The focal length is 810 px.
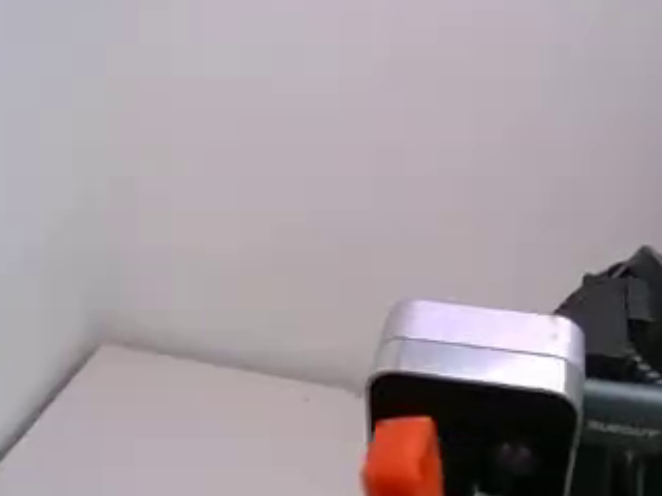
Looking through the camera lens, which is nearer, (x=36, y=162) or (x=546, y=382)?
(x=546, y=382)

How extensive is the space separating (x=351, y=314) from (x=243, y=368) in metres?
0.159

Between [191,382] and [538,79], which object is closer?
[538,79]

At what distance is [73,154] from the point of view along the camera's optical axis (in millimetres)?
884

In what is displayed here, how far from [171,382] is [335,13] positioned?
46.3 centimetres

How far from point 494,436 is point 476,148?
724 millimetres

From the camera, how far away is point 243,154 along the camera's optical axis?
35.91 inches

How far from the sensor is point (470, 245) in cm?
91.2

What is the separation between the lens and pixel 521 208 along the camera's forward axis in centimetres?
88.4

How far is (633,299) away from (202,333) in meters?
0.807

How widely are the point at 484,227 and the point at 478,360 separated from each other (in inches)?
29.65

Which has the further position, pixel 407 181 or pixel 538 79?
pixel 407 181

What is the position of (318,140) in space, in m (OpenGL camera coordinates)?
(-0.012, 0.118, -0.892)

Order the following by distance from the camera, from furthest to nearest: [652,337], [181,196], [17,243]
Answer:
[181,196] > [17,243] > [652,337]

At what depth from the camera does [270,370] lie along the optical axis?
102.0 centimetres

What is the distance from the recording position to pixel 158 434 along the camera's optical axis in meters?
0.879

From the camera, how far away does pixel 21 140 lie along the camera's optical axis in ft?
2.536

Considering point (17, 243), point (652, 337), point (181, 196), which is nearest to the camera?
point (652, 337)

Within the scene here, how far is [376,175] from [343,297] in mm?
159

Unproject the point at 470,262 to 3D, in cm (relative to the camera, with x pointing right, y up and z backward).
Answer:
(16.0, -1.7, -91.9)

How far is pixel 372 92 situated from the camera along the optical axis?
860mm

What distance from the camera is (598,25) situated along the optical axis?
79.4 centimetres

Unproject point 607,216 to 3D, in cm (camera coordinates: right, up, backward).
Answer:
(30.6, 3.5, -87.1)
